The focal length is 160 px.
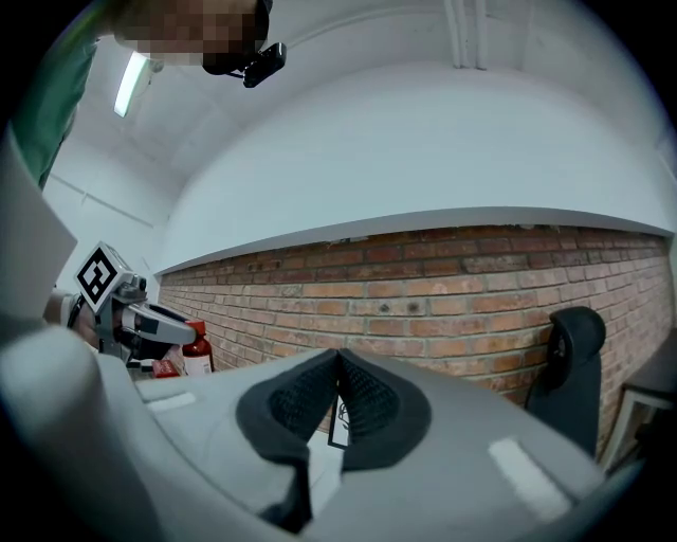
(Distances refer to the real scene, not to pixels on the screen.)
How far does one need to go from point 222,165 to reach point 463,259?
1.88 metres

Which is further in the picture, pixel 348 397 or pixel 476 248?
pixel 476 248

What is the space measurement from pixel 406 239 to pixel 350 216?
0.679 ft

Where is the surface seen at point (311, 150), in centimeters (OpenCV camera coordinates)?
(-12.1, -52.1, 59.6)

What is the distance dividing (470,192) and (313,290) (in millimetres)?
575

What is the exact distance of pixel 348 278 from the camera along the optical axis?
1.770 ft

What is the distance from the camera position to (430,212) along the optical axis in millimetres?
358

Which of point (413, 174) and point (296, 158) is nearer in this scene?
point (413, 174)

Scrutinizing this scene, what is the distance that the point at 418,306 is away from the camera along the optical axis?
434 mm

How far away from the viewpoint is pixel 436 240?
45.9 centimetres

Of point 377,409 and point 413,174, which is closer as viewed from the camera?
point 377,409

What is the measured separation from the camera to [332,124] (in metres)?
0.61

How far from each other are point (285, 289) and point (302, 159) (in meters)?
0.56

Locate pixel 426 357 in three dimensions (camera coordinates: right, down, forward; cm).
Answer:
(24.7, 24.6, 38.5)

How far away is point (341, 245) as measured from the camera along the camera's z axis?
585mm

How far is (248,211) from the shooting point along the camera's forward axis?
656 millimetres

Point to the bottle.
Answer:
[196,347]

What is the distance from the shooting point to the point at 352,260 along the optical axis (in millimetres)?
550
